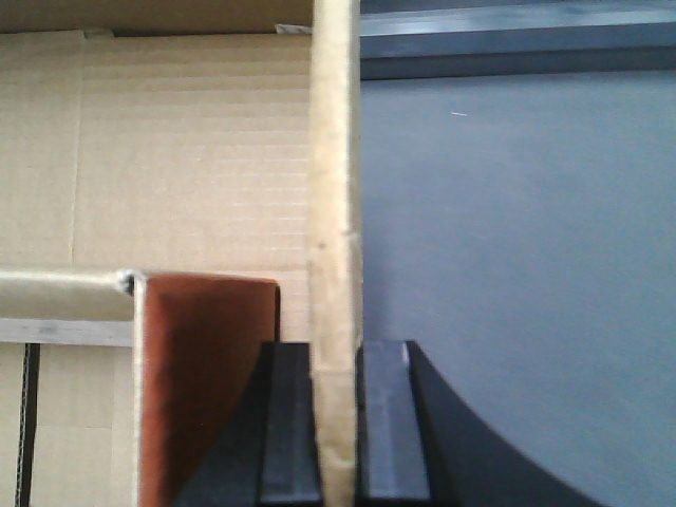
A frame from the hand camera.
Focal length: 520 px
Is the point at (642,382) further back in the scene than the point at (239,268)? (Y/N)
=> Y
Straight-line distance, the point at (228,377) to the point at (239,268)?
=> 0.122 meters
which is deeper the point at (194,323) or the point at (134,47)
=> the point at (134,47)
I'm checking: the point at (123,45) further than 0.2 meters from the camera? (Y/N)
=> Y
